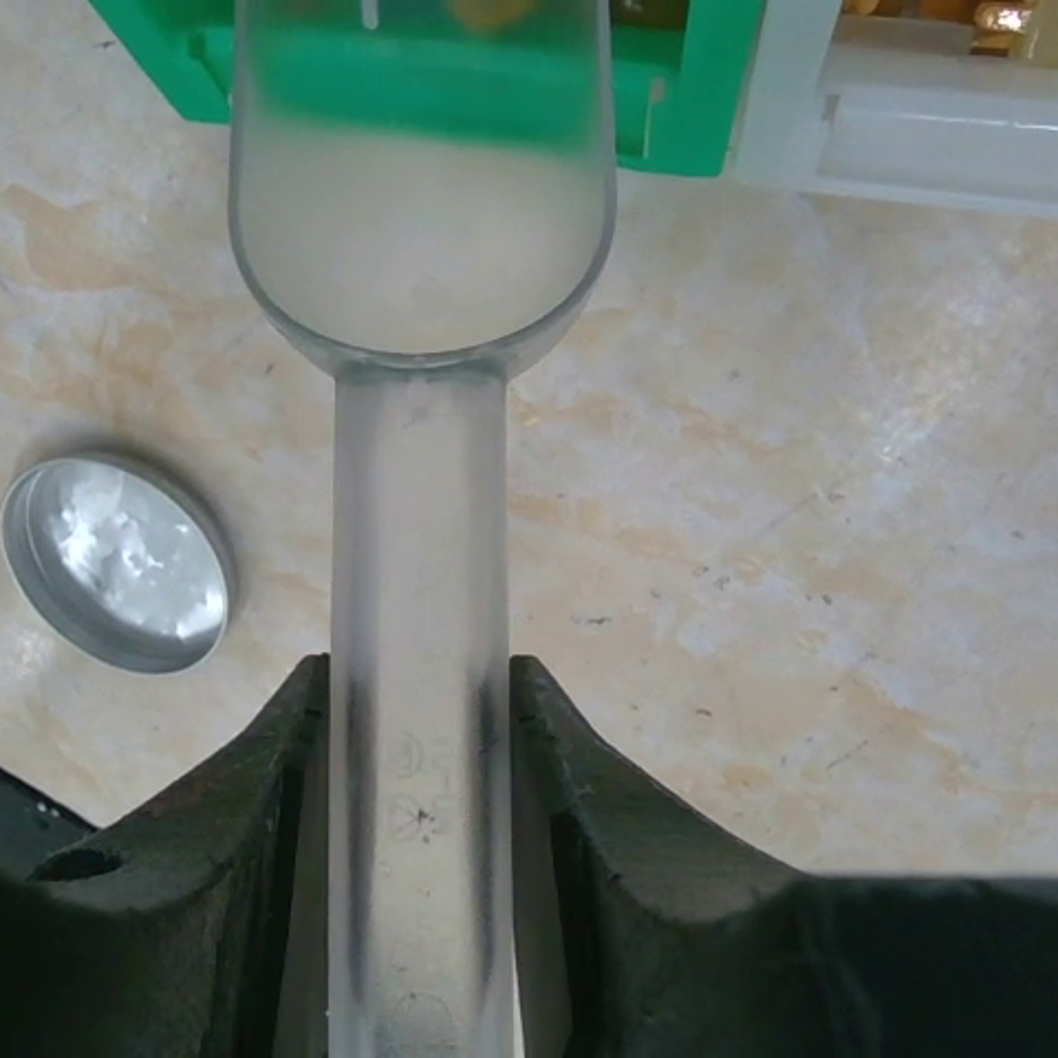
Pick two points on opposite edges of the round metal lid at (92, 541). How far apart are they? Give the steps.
True span: about 8.5 cm
Endpoints: (11, 487), (224, 628)
Apparent span = sqrt((224 - 11)^2 + (628 - 487)^2) = 255 px
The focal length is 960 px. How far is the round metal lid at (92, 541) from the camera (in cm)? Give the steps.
Depth = focal length * true span / apparent span = 960 * 8.5 / 255 = 32.0 cm
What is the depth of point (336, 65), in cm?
13.4
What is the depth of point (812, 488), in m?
0.25
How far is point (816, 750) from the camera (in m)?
0.29
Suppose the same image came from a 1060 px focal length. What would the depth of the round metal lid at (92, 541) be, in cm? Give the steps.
Depth = focal length * true span / apparent span = 1060 * 8.5 / 255 = 35.3 cm
